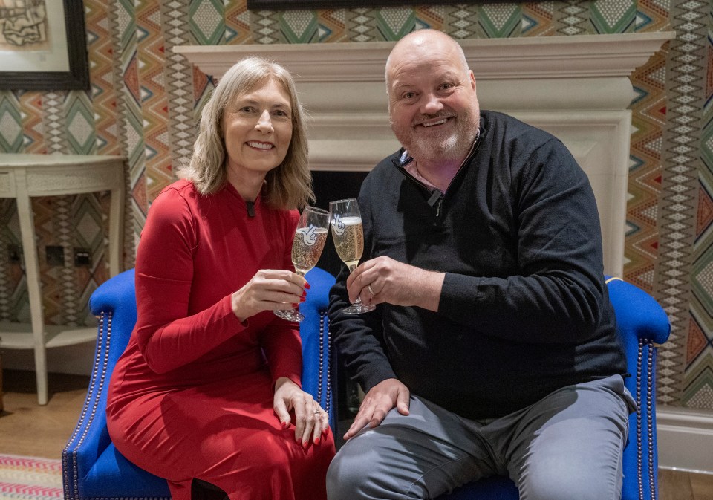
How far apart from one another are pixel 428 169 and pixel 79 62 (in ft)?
6.94

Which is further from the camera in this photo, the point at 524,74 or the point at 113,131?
the point at 113,131

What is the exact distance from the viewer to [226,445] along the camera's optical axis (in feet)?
4.76

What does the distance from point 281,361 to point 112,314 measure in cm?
49

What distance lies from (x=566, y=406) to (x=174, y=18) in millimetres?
2087

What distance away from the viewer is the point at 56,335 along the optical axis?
314cm

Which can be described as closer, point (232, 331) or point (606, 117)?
point (232, 331)

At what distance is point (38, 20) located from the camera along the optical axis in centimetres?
308

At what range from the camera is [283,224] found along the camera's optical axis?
5.63ft

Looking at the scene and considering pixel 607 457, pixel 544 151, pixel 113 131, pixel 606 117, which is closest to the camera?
pixel 607 457

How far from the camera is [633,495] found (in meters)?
1.40

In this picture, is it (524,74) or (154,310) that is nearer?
(154,310)

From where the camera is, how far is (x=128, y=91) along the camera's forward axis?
3.01 metres

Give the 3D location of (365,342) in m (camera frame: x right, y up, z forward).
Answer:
(0.02, -0.23, 1.71)

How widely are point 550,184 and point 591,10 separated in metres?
1.04

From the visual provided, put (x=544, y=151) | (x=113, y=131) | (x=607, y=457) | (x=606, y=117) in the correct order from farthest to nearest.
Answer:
(x=113, y=131) > (x=606, y=117) > (x=544, y=151) > (x=607, y=457)

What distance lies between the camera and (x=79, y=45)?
3.08 m

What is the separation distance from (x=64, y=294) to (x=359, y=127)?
1.80 metres

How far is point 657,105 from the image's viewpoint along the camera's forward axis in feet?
7.47

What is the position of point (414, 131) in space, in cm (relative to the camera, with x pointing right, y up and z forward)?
(15, 30, 169)

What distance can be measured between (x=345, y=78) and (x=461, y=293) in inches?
50.4

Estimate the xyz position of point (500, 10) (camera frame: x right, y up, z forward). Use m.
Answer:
(0.50, 0.82, 2.32)

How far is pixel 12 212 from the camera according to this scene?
328 centimetres
